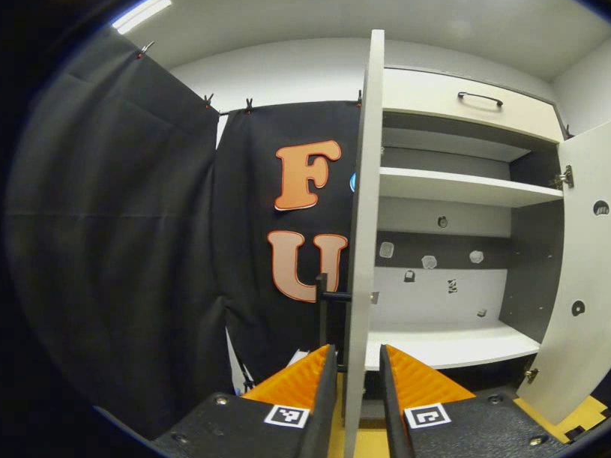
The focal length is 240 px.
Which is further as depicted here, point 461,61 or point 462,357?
point 461,61

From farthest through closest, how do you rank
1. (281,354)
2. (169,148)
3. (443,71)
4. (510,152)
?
1. (281,354)
2. (169,148)
3. (510,152)
4. (443,71)

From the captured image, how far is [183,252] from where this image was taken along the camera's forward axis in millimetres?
824

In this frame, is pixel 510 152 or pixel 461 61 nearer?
pixel 510 152

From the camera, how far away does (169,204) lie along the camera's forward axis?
74.4 cm

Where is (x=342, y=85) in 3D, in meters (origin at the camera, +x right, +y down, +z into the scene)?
(0.137, -0.798, 0.969)

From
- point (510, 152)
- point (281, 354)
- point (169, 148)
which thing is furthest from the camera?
point (281, 354)

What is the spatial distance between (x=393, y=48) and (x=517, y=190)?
161.5 centimetres

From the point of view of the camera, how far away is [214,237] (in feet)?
3.201

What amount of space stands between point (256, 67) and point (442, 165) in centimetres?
132.4

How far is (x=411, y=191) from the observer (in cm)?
51.8

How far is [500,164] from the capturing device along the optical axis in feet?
1.876

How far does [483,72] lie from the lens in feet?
3.262

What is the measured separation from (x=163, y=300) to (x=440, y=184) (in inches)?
35.58

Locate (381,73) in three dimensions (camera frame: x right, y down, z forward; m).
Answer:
(0.061, -0.169, 0.174)

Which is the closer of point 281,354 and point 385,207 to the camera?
point 385,207

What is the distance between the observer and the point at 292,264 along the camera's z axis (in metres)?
0.913

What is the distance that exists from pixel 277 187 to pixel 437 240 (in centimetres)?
64.0

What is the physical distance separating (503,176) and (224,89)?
1.541 meters

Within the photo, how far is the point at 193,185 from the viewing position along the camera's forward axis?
866 mm

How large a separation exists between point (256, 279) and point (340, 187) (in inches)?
21.75

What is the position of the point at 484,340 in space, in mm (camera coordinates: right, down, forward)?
(462, 357, 448)

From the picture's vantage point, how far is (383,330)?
0.630 metres
